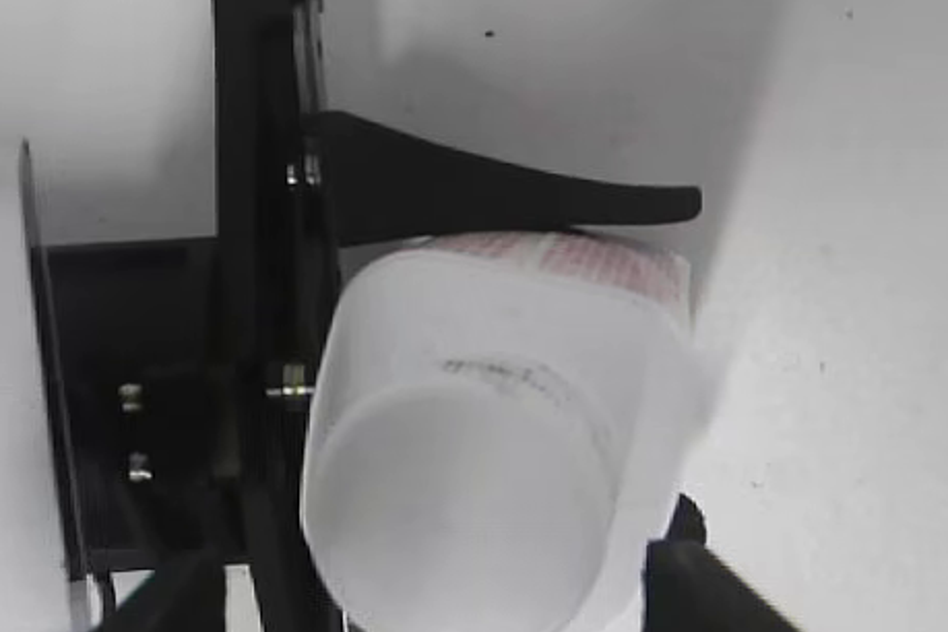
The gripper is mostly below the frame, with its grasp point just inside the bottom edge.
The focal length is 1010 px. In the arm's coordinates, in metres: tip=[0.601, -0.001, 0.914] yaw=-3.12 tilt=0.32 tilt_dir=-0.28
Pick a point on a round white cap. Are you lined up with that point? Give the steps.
Round white cap: at (453, 519)
Going straight down, the gripper lands at: (450, 592)
Offset right in the picture ~ 0.000 m
Offset up in the picture ~ 0.010 m
Picture right, in the arm's axes = (cos(yaw), sin(yaw)) = (cos(-3.12), sin(-3.12)) = (-1.000, -0.022)
Picture up, in the arm's axes = (-sin(yaw), cos(yaw)) = (0.022, -1.000)
Move = offset right * picture right + offset up * picture up = 0.000 * (-1.000, -0.022) + 0.010 * (0.022, -1.000) = (0.000, -0.010) m
Target = tip + move = (0.601, -0.001) + (0.000, -0.010) = (0.601, -0.011) m
Length of the move = sqrt(0.000**2 + (-0.010)**2) = 0.010 m
Lined up (within 0.02 m)? 0.010 < 0.02, so yes
